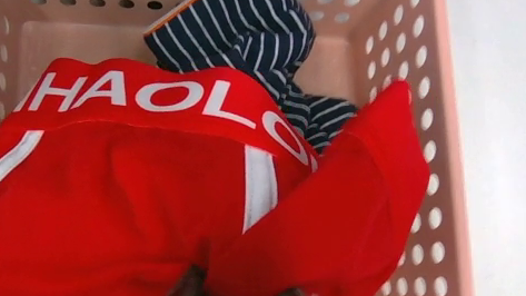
The pink basket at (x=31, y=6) lies roughly 19.0 centimetres from the fingertips.
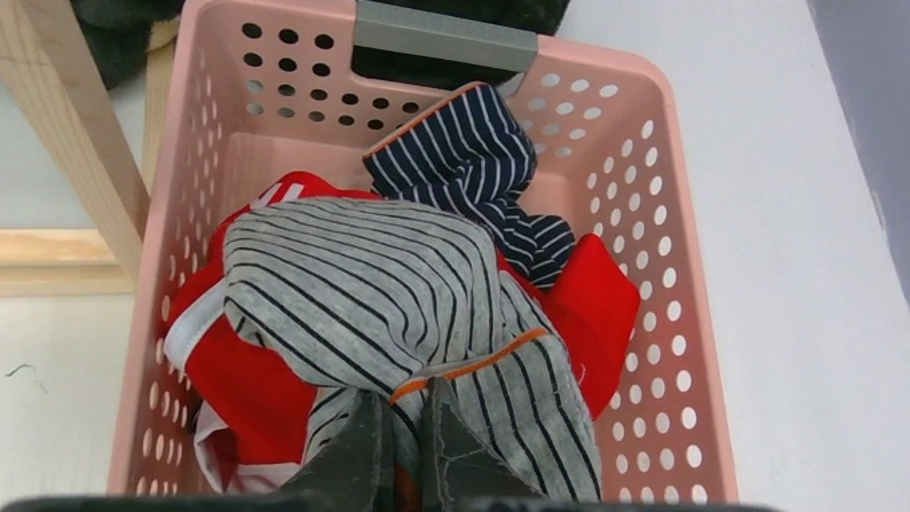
The pink basket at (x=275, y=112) lies roughly 18.7 centimetres from the fingertips.
